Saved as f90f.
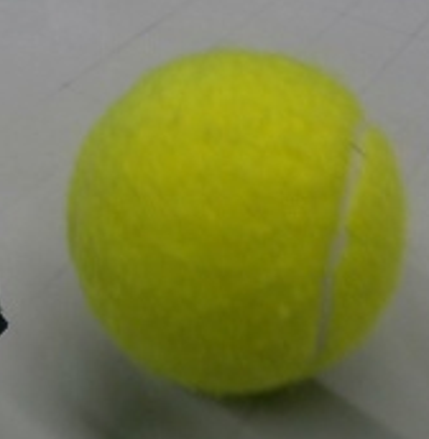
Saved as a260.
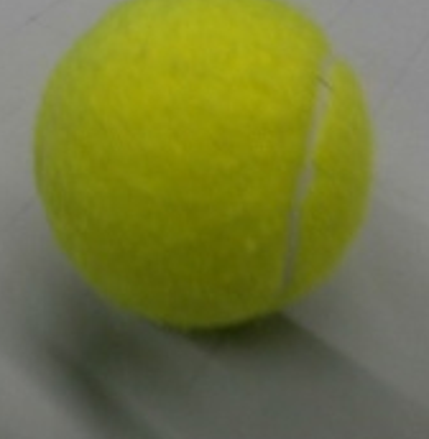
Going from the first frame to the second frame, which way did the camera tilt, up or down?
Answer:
Down
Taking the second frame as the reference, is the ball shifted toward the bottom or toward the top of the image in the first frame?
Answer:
Toward the bottom
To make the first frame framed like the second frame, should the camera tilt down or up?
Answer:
Down
